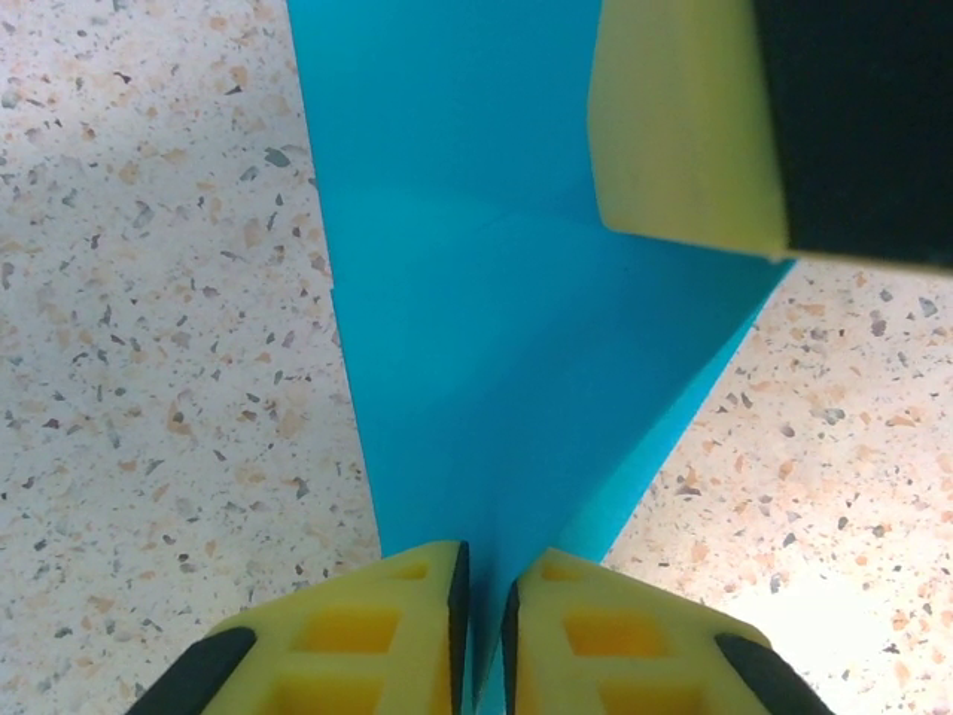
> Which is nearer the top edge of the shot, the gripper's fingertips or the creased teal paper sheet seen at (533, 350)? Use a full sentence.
The creased teal paper sheet seen at (533, 350) is nearer the top of the shot than the gripper's fingertips.
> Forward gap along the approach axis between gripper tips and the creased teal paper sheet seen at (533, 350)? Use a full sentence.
Along where the gripper points, the separation between its tips and the creased teal paper sheet is 1.0 in.
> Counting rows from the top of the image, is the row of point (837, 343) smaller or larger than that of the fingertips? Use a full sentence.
The row number is smaller for point (837, 343).
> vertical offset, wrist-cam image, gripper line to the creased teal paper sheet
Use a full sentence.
Relative to where the jaws point in the wrist view, the creased teal paper sheet is 1.1 in up.
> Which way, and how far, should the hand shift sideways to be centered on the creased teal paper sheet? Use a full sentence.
Compared with the fingertips, the creased teal paper sheet sits off to the side by 0.3 in right.
